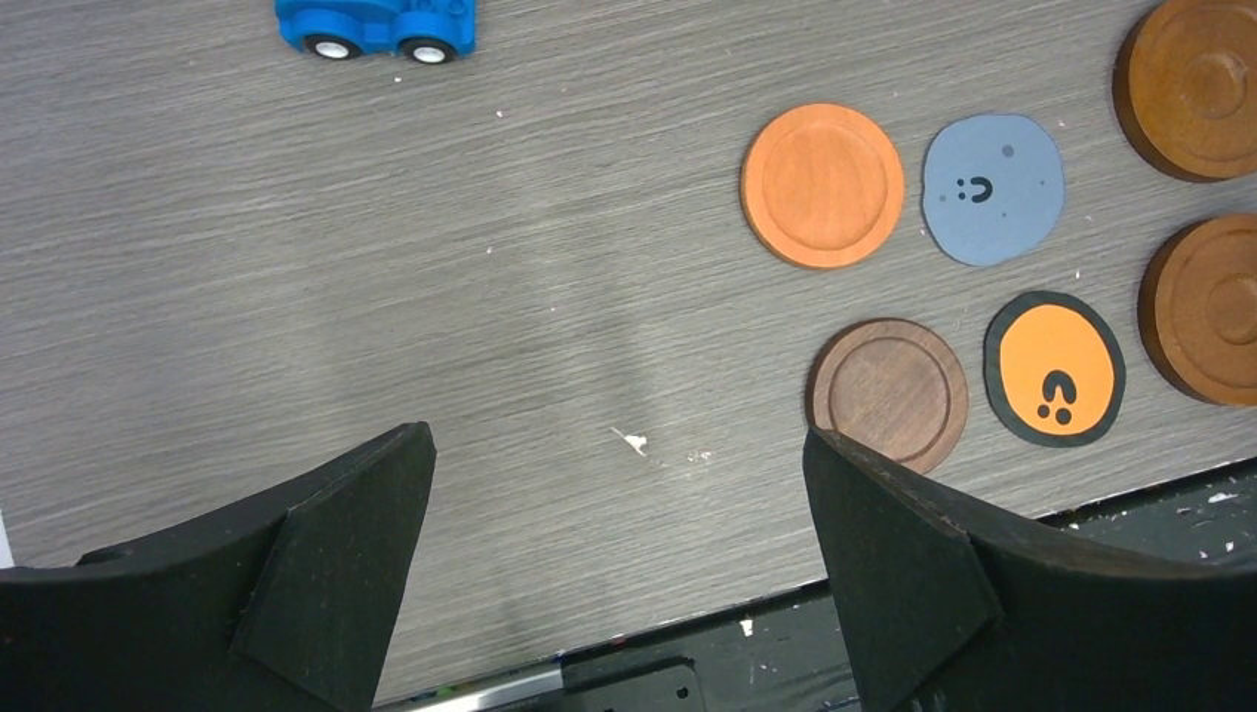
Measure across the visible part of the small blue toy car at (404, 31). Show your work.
Physical size: about 9.4 cm
Edge pixels: (280, 31), (475, 31)
Size in the image = 475 - 280 = 195 px
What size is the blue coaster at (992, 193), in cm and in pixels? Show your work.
Physical size: about 8.5 cm
Edge pixels: (993, 114), (993, 264)
Size in the image = 264 - 114 = 150 px
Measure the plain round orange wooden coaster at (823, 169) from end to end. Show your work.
Physical size: about 8.9 cm
Edge pixels: (822, 104), (822, 267)
Size in the image = 267 - 104 = 163 px
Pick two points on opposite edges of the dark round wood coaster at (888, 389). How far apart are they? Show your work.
Physical size: about 8.9 cm
Edge pixels: (821, 354), (965, 420)
Size in the image = sqrt((965 - 821)^2 + (420 - 354)^2) = 158 px
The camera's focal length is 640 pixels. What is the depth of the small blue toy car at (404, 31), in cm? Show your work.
Depth = focal length * physical size / size in the image = 640 * 9.4 / 195 = 30.9 cm
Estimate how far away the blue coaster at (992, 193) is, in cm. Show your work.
Depth = focal length * physical size / size in the image = 640 * 8.5 / 150 = 36.3 cm
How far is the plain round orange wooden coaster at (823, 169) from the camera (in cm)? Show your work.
Depth = focal length * physical size / size in the image = 640 * 8.9 / 163 = 34.9 cm
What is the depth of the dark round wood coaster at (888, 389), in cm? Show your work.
Depth = focal length * physical size / size in the image = 640 * 8.9 / 158 = 36.1 cm
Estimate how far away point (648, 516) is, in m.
0.343
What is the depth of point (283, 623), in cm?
8.4
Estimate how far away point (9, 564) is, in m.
0.321
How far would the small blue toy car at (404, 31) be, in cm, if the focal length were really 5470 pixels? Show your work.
Depth = focal length * physical size / size in the image = 5470 * 9.4 / 195 = 263.7 cm
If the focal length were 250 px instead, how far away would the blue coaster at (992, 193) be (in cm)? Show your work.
Depth = focal length * physical size / size in the image = 250 * 8.5 / 150 = 14.2 cm
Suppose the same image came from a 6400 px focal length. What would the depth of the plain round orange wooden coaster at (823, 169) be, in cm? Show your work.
Depth = focal length * physical size / size in the image = 6400 * 8.9 / 163 = 349.4 cm
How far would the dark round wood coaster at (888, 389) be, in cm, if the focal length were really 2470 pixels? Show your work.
Depth = focal length * physical size / size in the image = 2470 * 8.9 / 158 = 139.1 cm
